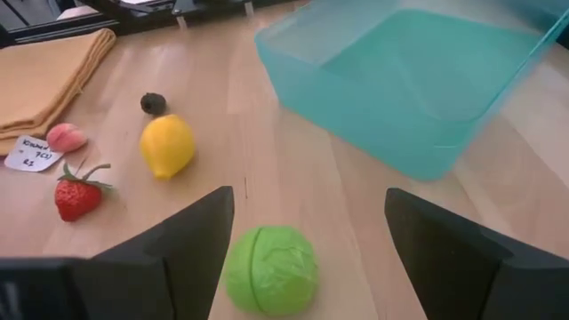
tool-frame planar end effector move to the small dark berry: 148 mm left / 3 mm up.
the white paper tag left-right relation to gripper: Left.
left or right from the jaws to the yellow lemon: Left.
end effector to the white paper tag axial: 177 mm.
